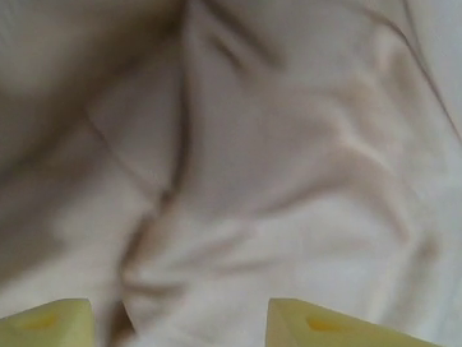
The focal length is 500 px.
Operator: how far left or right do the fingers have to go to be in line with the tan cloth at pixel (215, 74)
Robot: Right by 0.7 centimeters.
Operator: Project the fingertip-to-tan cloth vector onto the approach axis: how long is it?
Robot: Approximately 3.3 centimeters.
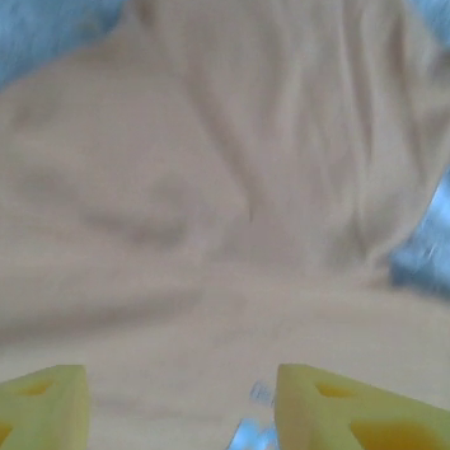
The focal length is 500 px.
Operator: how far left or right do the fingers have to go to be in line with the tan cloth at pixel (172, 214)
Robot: Left by 0.3 centimeters.
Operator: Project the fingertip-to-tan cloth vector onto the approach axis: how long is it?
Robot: Approximately 9.7 centimeters.
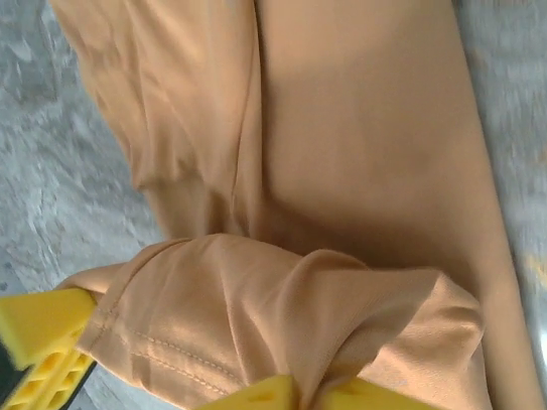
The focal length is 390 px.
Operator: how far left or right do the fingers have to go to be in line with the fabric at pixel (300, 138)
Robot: Left by 0.2 centimeters.
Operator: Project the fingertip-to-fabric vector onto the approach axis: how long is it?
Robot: Approximately 9.0 centimeters.
